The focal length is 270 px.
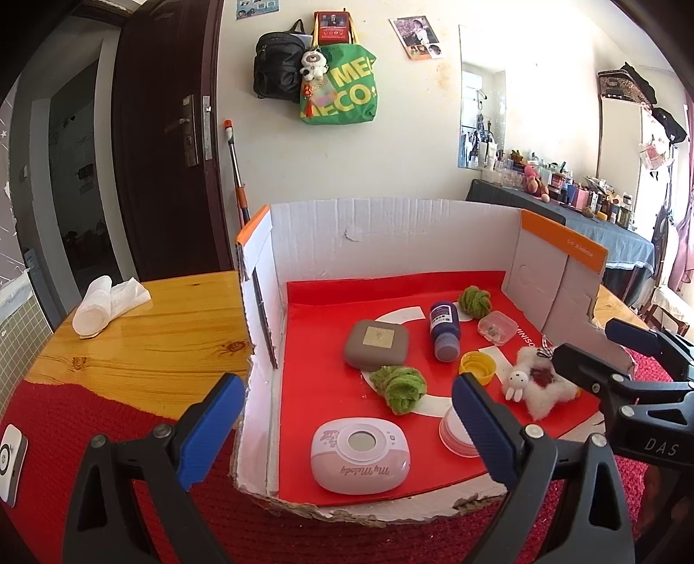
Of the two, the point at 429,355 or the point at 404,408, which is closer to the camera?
the point at 404,408

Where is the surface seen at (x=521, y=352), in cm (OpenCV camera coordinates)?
(13.8, 4.0, 17.6)

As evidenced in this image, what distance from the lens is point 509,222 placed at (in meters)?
0.250

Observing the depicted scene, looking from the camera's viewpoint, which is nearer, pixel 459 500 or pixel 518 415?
pixel 459 500

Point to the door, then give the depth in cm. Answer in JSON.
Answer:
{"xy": [169, 143], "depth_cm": 67.1}

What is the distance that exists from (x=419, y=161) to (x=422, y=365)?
1.227 m

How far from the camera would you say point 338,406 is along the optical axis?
17.1cm

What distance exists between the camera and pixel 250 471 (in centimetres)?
10.1

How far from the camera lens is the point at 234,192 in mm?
1086

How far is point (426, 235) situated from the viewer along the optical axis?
0.255m

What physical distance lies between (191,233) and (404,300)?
91.7 centimetres

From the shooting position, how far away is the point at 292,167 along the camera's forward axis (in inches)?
43.32

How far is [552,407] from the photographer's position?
0.451 ft

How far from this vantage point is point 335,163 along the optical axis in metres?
1.115

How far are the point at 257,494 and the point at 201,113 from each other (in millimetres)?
951

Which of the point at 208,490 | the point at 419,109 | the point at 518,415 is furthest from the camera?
the point at 419,109

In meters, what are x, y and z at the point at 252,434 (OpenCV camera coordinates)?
(-0.048, 0.067, 0.116)

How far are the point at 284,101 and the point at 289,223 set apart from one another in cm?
109.0
